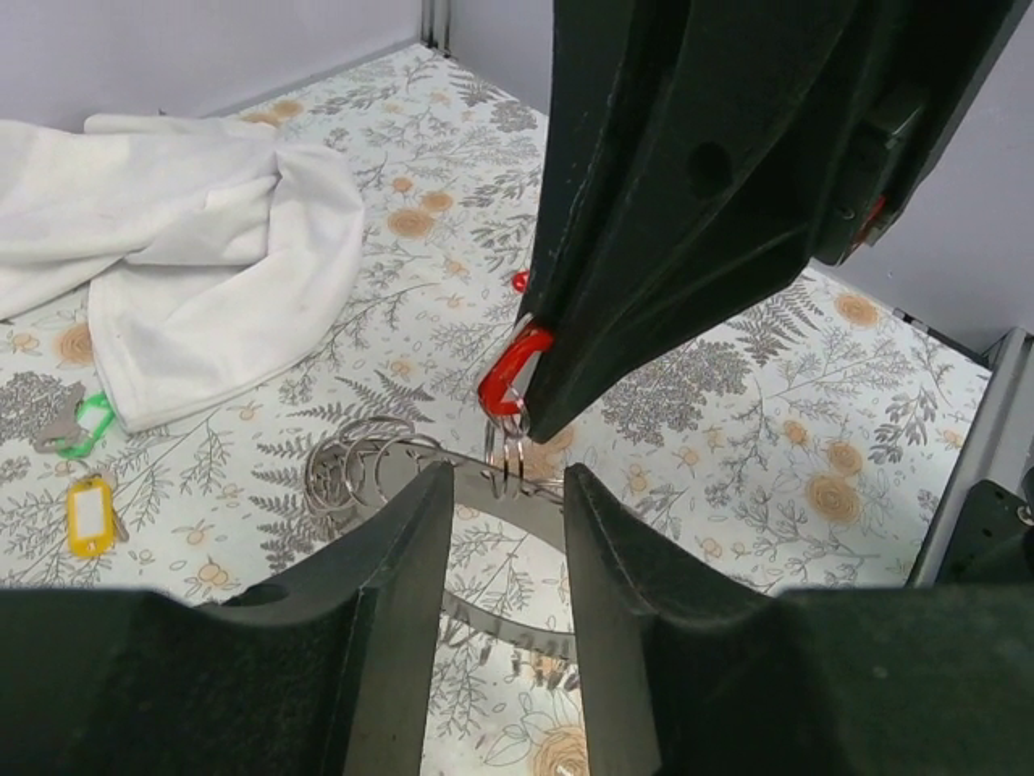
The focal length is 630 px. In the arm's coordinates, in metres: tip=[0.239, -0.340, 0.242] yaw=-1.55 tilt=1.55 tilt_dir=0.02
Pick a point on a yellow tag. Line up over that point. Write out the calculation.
Yellow tag: pixel (91, 513)
Spot straight below the gripper: (440, 704)
Gap right in the image ≈ -0.207 m
Gap up in the image ≈ 0.091 m
Image right, in the arm's axes = (cos(yaw), sin(yaw)) = (cos(-1.55), sin(-1.55)) = (0.021, -1.000)
Image up, in the arm's axes = (-sin(yaw), cos(yaw)) = (1.000, 0.021)
Move = gap right * image right + gap up * image up = -0.207 * (0.021, -1.000) + 0.091 * (1.000, 0.021) = (0.087, 0.209) m
New position = tip + move = (0.239, -0.340) + (0.087, 0.209) = (0.326, -0.131) m
Length of the move = sqrt(0.087^2 + 0.209^2) = 0.226 m
Lined up already (within 0.02 m)? 0.226 >= 0.02, so no
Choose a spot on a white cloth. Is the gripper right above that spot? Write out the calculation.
White cloth: pixel (210, 230)
Spot straight below the gripper: (440, 704)
Gap right in the image ≈ -0.191 m
Gap up in the image ≈ 0.295 m
Image right, in the arm's axes = (cos(yaw), sin(yaw)) = (cos(-1.55), sin(-1.55)) = (0.021, -1.000)
Image up, in the arm's axes = (-sin(yaw), cos(yaw)) = (1.000, 0.021)
Move = gap right * image right + gap up * image up = -0.191 * (0.021, -1.000) + 0.295 * (1.000, 0.021) = (0.291, 0.197) m
New position = tip + move = (0.239, -0.340) + (0.291, 0.197) = (0.530, -0.143) m
Length of the move = sqrt(0.291^2 + 0.197^2) = 0.351 m
Lined up (within 0.02 m)? 0.351 >= 0.02, so no
